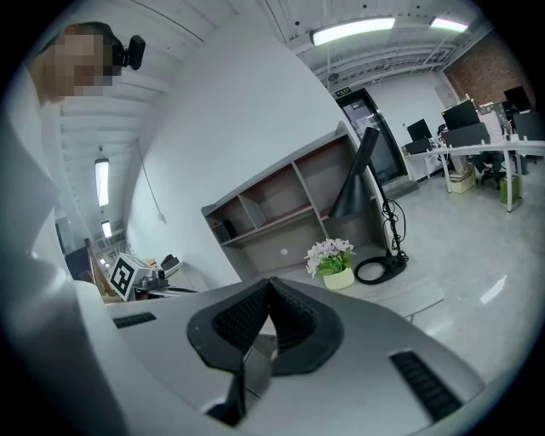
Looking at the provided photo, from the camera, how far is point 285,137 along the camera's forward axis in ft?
2.018

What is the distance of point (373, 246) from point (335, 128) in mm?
632

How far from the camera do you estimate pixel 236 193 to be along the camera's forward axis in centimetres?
64.4

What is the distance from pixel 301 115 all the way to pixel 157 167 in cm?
155.7

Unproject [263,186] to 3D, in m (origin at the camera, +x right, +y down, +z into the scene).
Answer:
(-0.055, -0.168, 0.735)

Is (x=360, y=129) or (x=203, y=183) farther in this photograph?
(x=360, y=129)

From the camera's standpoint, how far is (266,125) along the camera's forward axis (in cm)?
63.2

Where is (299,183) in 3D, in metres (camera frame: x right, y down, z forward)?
(0.139, -0.171, 0.662)

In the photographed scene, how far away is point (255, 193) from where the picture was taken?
0.759 metres

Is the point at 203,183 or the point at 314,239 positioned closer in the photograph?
the point at 314,239

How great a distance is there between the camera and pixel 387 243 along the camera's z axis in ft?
1.568

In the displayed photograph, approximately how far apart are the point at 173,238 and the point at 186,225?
0.444 m

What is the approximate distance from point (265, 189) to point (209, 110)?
0.743m

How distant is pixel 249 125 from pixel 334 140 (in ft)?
1.650

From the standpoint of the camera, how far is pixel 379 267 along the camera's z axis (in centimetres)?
42.6

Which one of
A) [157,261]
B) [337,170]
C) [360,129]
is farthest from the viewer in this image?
[360,129]

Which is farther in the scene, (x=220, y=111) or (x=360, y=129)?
(x=360, y=129)

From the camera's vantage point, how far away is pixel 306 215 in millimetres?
675

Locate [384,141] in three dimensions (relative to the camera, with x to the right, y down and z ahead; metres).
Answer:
(2.629, -1.747, 2.214)

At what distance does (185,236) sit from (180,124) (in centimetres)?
109.8

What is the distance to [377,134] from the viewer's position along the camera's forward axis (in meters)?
0.286

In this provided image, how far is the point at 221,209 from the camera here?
0.835m

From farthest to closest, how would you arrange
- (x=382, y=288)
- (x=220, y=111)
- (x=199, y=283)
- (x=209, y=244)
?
(x=199, y=283)
(x=209, y=244)
(x=220, y=111)
(x=382, y=288)
